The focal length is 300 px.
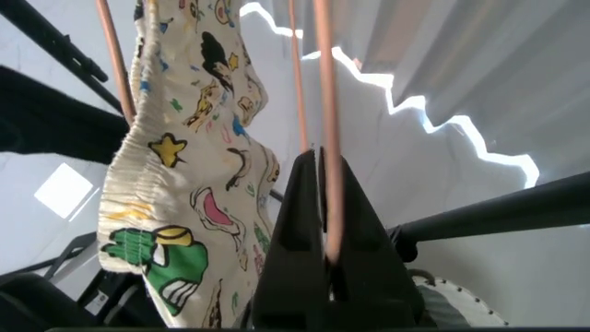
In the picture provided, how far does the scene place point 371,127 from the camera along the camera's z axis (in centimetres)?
115.0

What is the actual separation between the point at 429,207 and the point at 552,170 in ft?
1.293

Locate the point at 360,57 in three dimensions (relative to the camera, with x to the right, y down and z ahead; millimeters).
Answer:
(241, -390, 1077)

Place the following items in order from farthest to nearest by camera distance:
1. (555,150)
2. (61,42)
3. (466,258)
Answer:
(466,258) > (555,150) > (61,42)

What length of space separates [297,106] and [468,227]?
40.05 inches

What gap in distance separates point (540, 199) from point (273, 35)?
124.4 centimetres

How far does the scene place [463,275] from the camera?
1.023m

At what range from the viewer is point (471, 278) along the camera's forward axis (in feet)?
3.342

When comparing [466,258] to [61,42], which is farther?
[466,258]

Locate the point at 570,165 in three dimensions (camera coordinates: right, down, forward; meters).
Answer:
(0.836, -0.001, 0.897)

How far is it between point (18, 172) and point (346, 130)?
126.1cm

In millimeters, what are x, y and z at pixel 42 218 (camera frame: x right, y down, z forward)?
(-920, 191, 1079)

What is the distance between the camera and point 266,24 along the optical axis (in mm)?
1260

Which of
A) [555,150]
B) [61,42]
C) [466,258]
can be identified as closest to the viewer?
[61,42]

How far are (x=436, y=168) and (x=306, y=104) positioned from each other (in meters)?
0.548

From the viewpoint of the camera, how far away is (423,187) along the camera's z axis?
1096 mm

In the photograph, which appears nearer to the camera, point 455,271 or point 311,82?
point 455,271

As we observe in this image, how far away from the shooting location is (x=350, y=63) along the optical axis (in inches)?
43.60

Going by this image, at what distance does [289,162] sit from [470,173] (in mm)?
675

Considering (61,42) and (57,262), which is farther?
(57,262)

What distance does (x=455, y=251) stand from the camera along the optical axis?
3.414 feet

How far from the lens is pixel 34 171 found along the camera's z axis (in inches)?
44.41

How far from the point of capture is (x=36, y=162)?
1.136m
